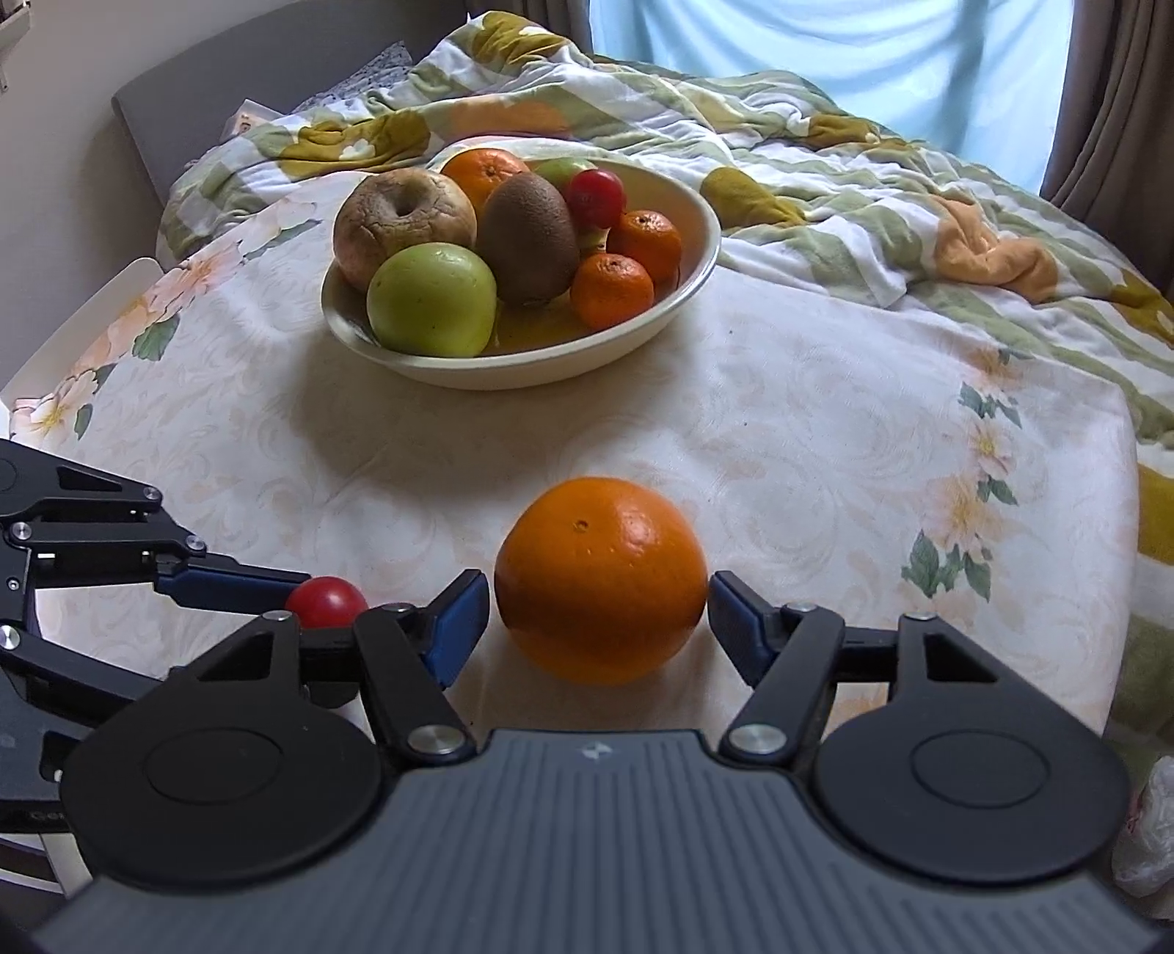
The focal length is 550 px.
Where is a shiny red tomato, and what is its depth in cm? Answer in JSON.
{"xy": [323, 601], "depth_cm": 13.4}
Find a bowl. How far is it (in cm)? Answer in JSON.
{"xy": [515, 362], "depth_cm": 19.0}
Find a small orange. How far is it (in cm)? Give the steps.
Position in the image: (613, 289)
Edge pixels: (572, 303), (645, 271)
Apparent span = √((645 − 572)² + (303 − 271)²) = 80 px
Physical span ≈ 3.4 cm
Distance = focal length × physical span ÷ apparent span = 550 × 3.4 ÷ 80 = 23.4 cm
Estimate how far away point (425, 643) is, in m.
0.09
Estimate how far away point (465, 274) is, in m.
0.20
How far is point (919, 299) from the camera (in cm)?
55.2
